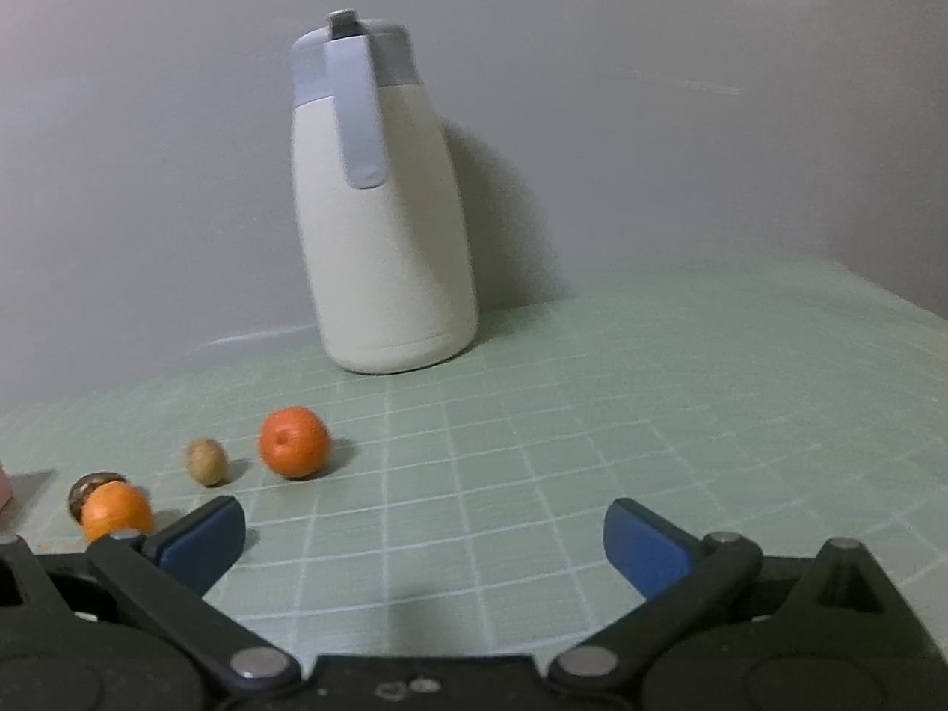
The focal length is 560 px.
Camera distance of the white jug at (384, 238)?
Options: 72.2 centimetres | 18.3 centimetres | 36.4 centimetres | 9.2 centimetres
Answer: 36.4 centimetres
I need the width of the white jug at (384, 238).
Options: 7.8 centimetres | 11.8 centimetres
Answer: 11.8 centimetres
